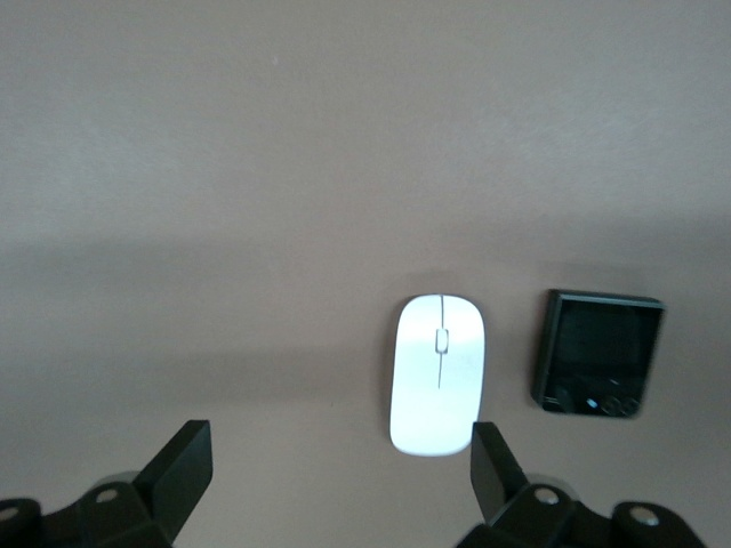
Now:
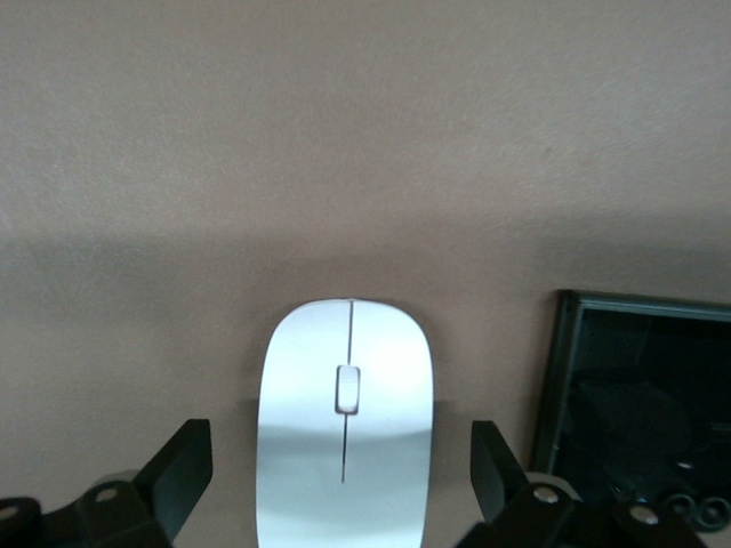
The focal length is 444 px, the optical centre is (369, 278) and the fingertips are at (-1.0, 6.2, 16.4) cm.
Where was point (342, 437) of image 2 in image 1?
[439, 365]
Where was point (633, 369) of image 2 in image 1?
[588, 334]
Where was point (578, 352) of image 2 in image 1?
[558, 326]
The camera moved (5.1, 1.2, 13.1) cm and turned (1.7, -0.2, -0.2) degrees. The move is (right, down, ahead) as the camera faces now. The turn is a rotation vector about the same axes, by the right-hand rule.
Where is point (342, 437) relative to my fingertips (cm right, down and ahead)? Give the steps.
In image 1: (439, 365)
Lens distortion: small
With the camera's turn undone = (439, 365) rotated by (-1.7, 0.2, 0.2) degrees = (441, 379)
Shift in x = 441 - 342 = 99 px
Pixels from centre = 441 - 369 = 72 px
Depth = (focal length × move right - pixels from centre × move ahead) / shift = (444 × 5.1 - 72 × 13.1) / 99 = (2264.4 - 943.2) / 99 = 1321.2 / 99 = 13.3 cm
Right of the camera = (x - centre x) × depth / focal length = (342 - 369) × 13.3 / 444 = -0.8 cm
Down from the camera = (y - centre y) × depth / focal length = (437 - 278) × 13.3 / 444 = 4.8 cm
Offset = (right, down, depth) - fingertips = (-0.8, 4.8, 13.3) - (-1.0, 6.2, 16.4) = (0.2, -1.4, -3.1) cm
Would the fingertips close on that exact spot? maybe
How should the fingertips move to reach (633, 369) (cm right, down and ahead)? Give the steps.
In image 1: (588, 334)
Lens distortion: small
With the camera's turn undone = (588, 334) rotated by (-1.7, 0.2, 0.2) degrees = (591, 348)
Shift in x = 591 - 633 = -42 px
Pixels from centre = 591 - 369 = 222 px
Depth = (focal length × move right - pixels from centre × move ahead) / shift = (444 × 5.1 - 222 × 13.1) / (-42) = (2264.4 - 2908.2) / (-42) = -643.8 / (-42) = 15.3 cm
Right of the camera = (x - centre x) × depth / focal length = (633 - 369) × 15.3 / 444 = 9.1 cm
Down from the camera = (y - centre y) × depth / focal length = (369 - 278) × 15.3 / 444 = 3.1 cm
Offset = (right, down, depth) - fingertips = (9.1, 3.1, 15.3) - (-1.0, 6.2, 16.4) = (10.1, -3.1, -1.1) cm
Would the fingertips close on that exact spot? no
